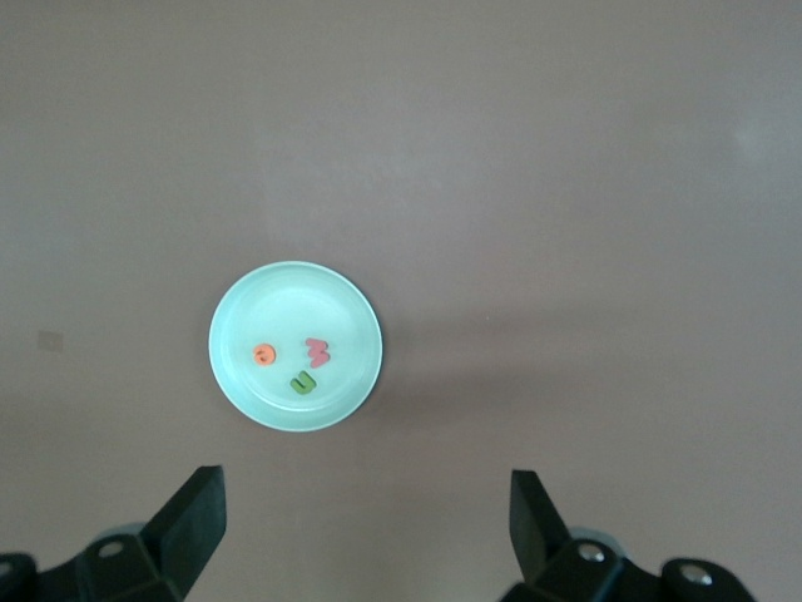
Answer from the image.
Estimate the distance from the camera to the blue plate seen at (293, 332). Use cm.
57.2 centimetres
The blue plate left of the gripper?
yep
